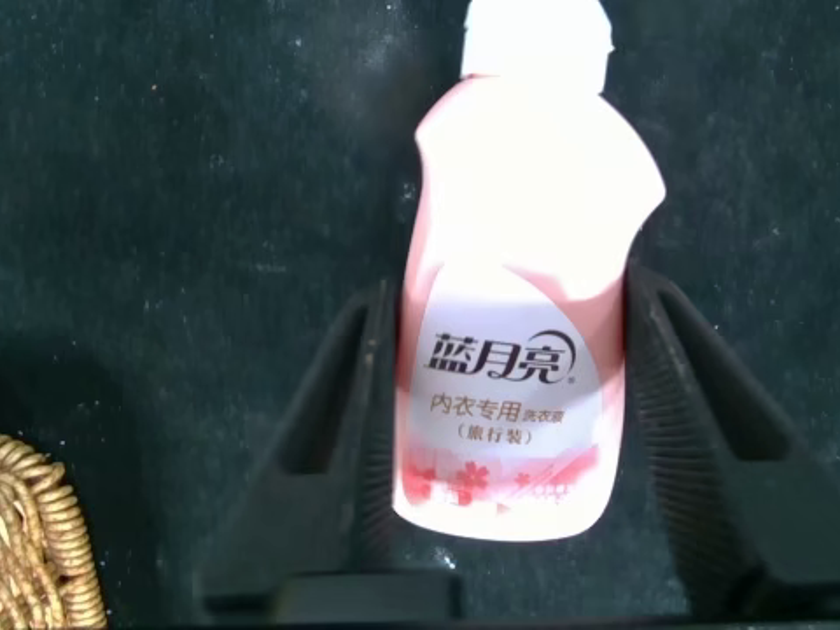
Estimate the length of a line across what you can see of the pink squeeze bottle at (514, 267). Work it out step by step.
Real span ≈ 4.1 cm
Edge pixels: (410, 258), (621, 277)
Span in pixels = √((621 − 410)² + (277 − 258)²) = 212 px
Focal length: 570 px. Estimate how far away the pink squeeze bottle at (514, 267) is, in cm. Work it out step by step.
Distance = focal length × real span ÷ span in pixels = 570 × 4.1 ÷ 212 = 11.0 cm
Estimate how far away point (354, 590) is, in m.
0.062
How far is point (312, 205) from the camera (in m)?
0.139
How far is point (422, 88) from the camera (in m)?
0.132
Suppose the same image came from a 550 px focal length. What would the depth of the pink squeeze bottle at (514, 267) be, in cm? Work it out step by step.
Distance = focal length × real span ÷ span in pixels = 550 × 4.1 ÷ 212 = 10.6 cm
